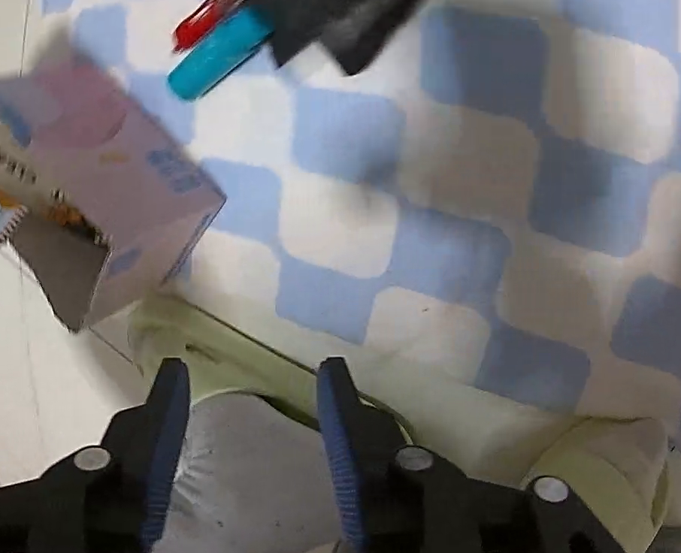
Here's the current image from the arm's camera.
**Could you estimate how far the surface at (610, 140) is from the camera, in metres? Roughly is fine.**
about 0.18 metres

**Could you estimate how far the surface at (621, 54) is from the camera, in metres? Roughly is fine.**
about 0.17 metres

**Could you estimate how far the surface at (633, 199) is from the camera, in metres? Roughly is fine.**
about 0.19 metres

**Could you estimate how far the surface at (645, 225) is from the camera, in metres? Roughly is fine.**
about 0.19 metres

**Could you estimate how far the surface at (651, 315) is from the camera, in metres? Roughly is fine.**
about 0.20 metres

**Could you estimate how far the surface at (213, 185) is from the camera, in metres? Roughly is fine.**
about 0.27 metres

